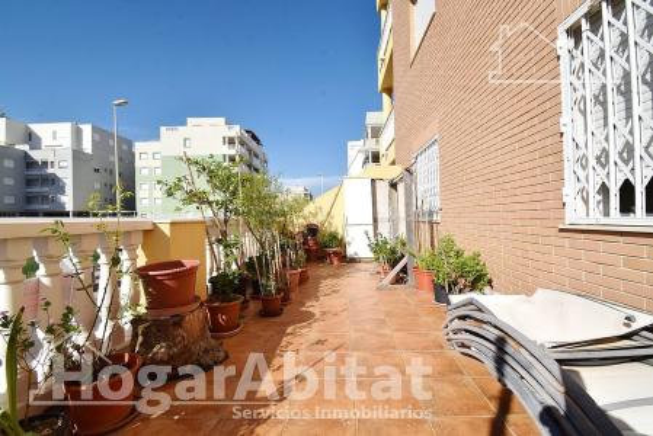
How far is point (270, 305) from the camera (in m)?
4.680
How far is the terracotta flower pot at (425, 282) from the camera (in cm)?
583.2
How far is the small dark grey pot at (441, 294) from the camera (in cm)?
487.5
